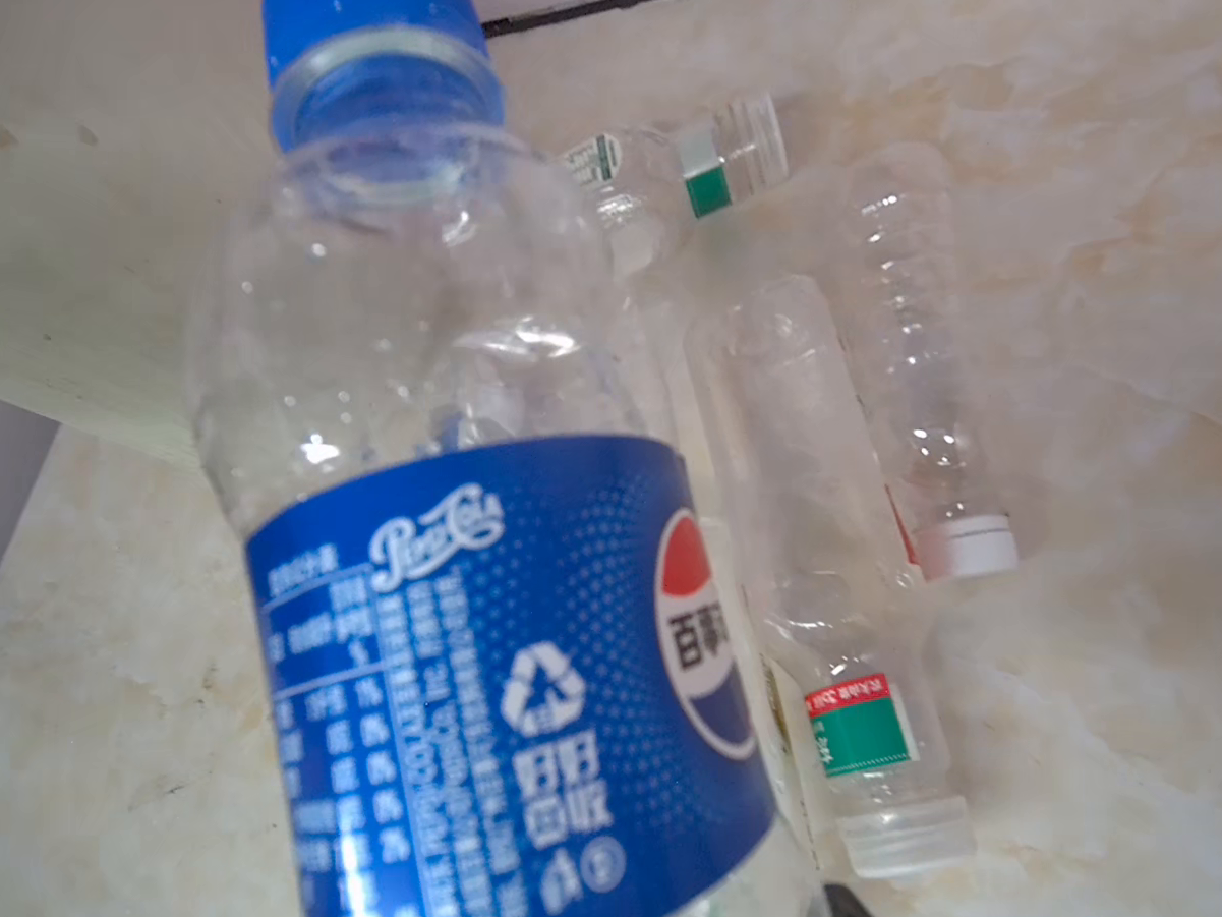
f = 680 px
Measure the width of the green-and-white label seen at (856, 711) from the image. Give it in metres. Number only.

0.030

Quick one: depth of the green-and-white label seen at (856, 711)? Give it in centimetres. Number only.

22.8

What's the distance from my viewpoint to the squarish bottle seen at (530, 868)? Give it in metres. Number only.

0.055

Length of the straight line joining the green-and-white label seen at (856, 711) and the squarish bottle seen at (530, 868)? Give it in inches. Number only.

7.8

